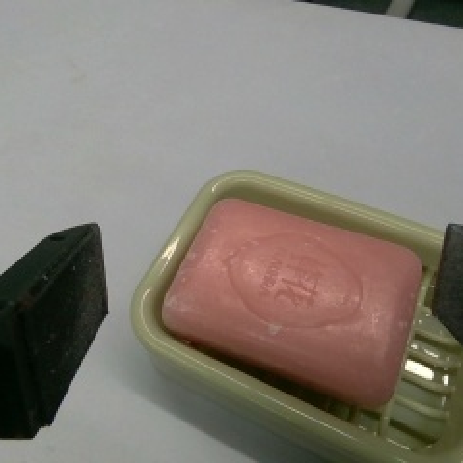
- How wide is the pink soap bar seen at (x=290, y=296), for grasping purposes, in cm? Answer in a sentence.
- The width across the pink soap bar seen at (x=290, y=296) works out to 5.1 centimeters.
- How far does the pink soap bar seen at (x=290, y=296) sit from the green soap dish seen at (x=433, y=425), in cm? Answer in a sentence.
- The distance separating the green soap dish seen at (x=433, y=425) and the pink soap bar seen at (x=290, y=296) is roughly 6.1 centimeters.
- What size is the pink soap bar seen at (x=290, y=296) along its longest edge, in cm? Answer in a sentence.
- The overall length of the pink soap bar seen at (x=290, y=296) works out to 7.4 centimeters.
